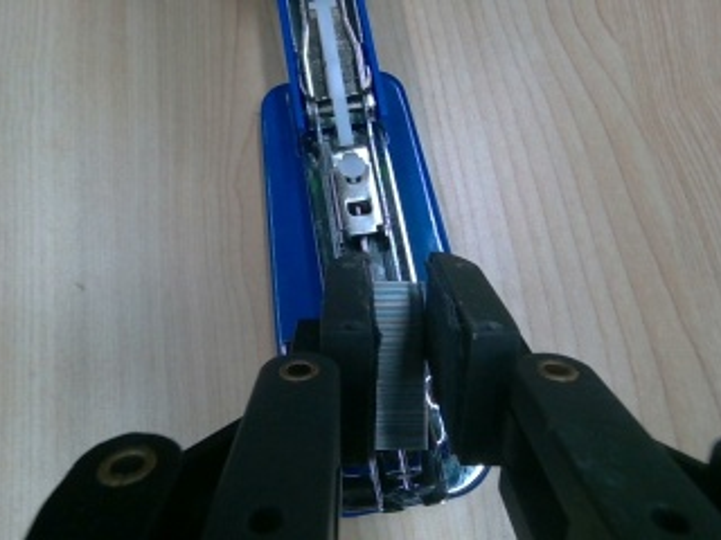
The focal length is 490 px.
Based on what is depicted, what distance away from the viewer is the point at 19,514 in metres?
0.138

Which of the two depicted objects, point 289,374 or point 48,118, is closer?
point 289,374

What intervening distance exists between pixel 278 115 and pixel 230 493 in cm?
12.8

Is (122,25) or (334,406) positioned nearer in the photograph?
(334,406)

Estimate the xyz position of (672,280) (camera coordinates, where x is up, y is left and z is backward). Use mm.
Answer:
(-3, -101, -158)

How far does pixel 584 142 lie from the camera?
0.554 feet

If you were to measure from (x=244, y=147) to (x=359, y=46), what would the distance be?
0.168 ft

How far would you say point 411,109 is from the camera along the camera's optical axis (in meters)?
0.171

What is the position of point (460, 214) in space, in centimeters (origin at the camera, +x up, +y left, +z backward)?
(1.8, -3.3, -16.2)

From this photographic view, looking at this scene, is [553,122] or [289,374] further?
[553,122]

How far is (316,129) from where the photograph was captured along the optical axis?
13.9cm

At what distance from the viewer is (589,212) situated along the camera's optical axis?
16.3 centimetres

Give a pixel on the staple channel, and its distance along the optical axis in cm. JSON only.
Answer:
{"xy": [357, 212], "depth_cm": 13.1}

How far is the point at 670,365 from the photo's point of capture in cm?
15.1

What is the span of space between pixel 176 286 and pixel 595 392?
0.415 ft

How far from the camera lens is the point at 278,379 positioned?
2.70 inches

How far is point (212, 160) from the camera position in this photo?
165mm
